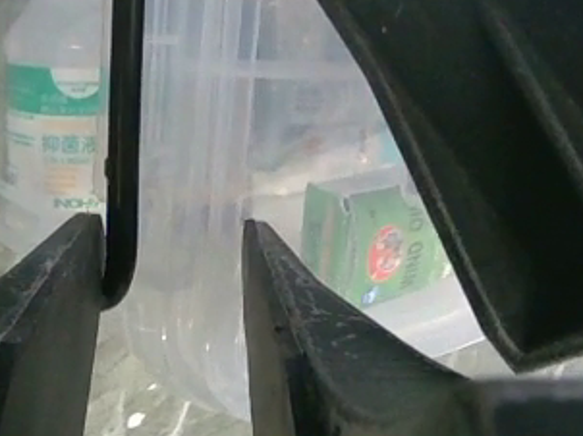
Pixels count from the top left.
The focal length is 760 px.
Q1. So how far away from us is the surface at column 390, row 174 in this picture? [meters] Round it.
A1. That's 0.19 meters.

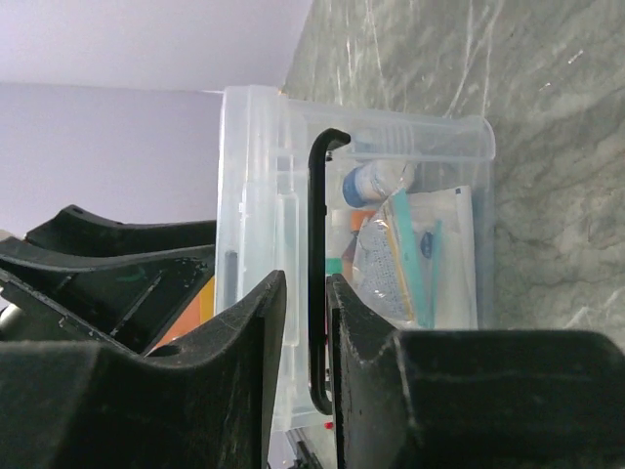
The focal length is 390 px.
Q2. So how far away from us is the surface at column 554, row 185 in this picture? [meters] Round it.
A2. That's 0.17 meters.

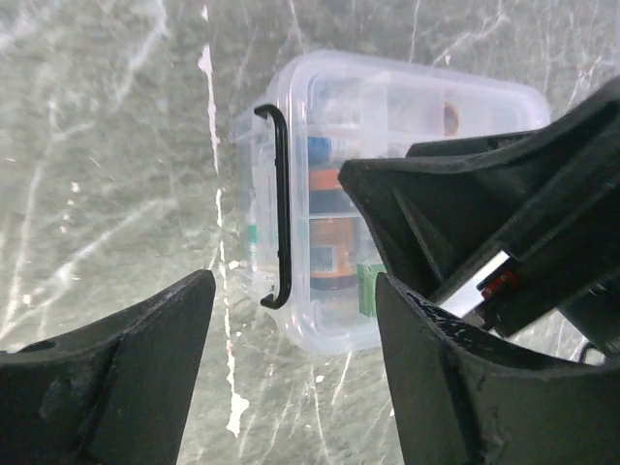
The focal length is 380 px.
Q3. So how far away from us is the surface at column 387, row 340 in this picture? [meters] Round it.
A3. That's 0.13 meters.

